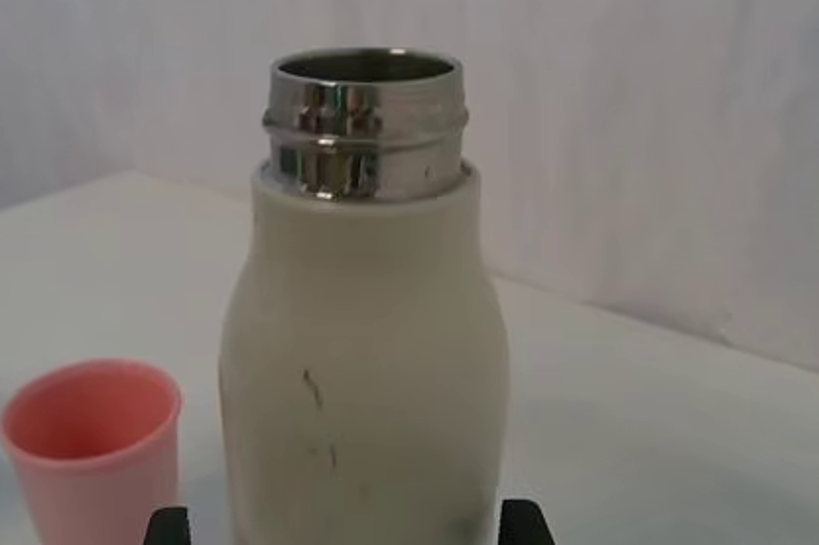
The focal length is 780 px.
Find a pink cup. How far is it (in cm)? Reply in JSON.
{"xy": [87, 433], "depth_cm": 32.7}
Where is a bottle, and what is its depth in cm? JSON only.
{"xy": [363, 339], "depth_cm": 15.2}
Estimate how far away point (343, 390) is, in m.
0.15
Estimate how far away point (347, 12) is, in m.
0.57
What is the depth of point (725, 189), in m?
0.45
